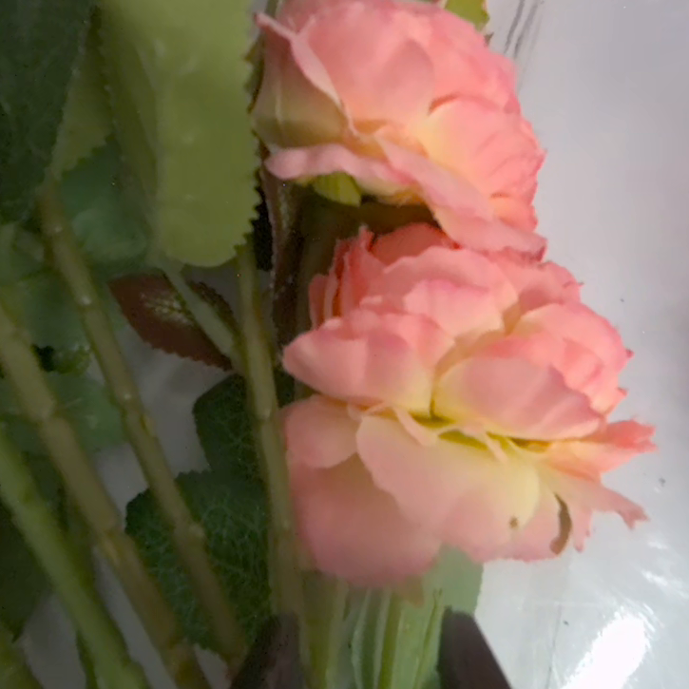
> Should a person facing the camera turn right to look at the rose at pixel (x=454, y=440)?
A) yes
B) no
B
> Which side, left or right, should the arm veer to deliberately nudge the rose at pixel (x=454, y=440)?
A) right
B) left
A
